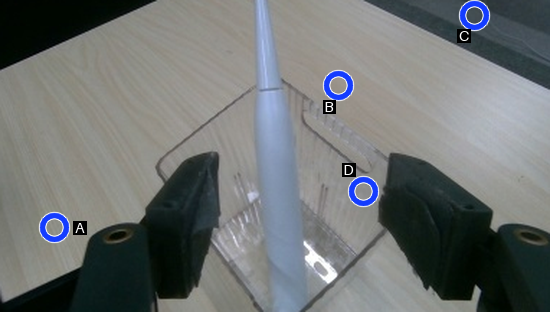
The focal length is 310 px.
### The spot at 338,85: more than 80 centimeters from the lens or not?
no

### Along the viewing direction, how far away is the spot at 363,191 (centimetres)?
Close to 18.4 centimeters.

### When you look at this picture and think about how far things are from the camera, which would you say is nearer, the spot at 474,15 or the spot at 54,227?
The spot at 54,227 is closest.

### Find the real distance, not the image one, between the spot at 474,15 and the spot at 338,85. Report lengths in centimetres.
Looks like 144.5 centimeters.

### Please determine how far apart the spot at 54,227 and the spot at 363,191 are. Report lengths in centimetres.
Somewhere around 26.5 centimeters.

